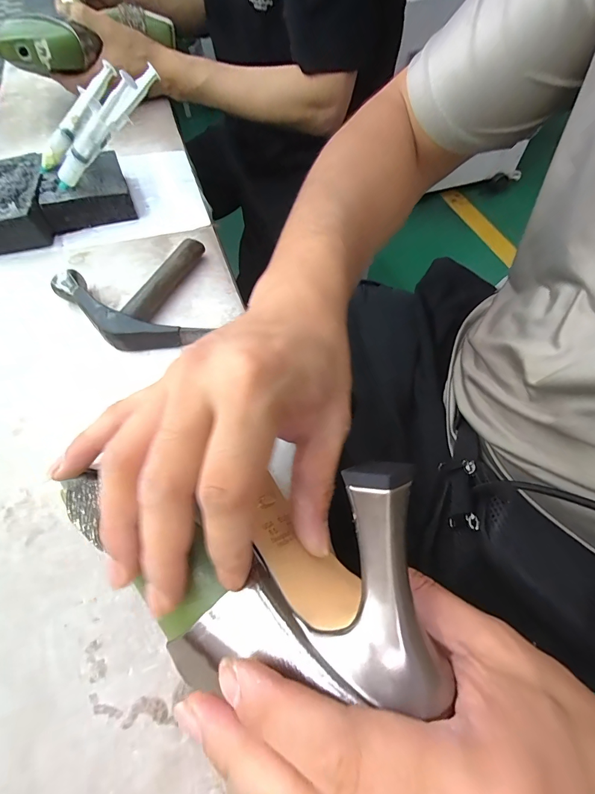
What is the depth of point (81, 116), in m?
0.37
